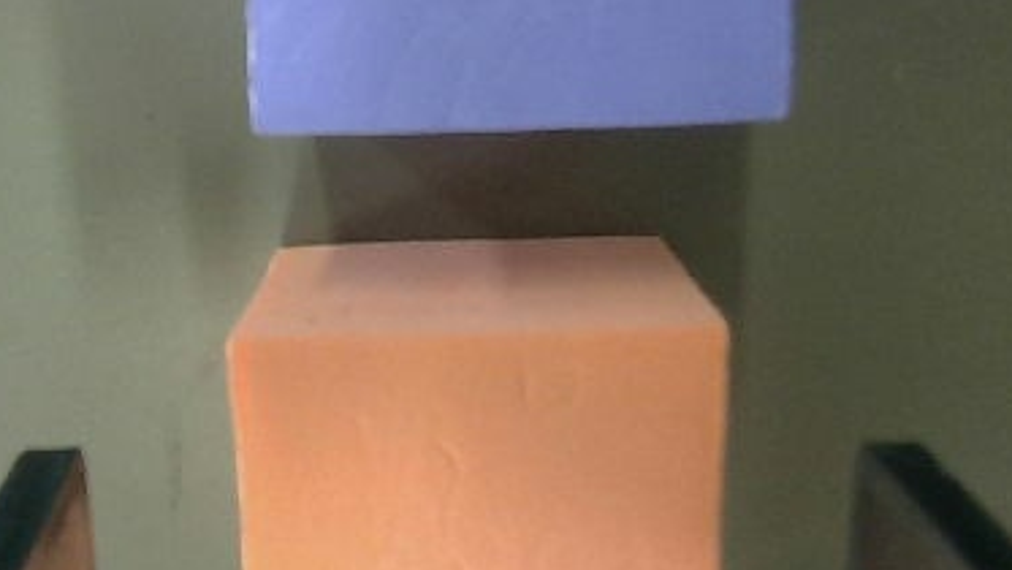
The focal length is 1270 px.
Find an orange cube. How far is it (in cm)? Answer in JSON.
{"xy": [478, 424], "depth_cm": 15.2}
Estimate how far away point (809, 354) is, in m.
0.21
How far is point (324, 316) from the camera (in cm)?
16.2
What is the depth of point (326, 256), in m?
0.20
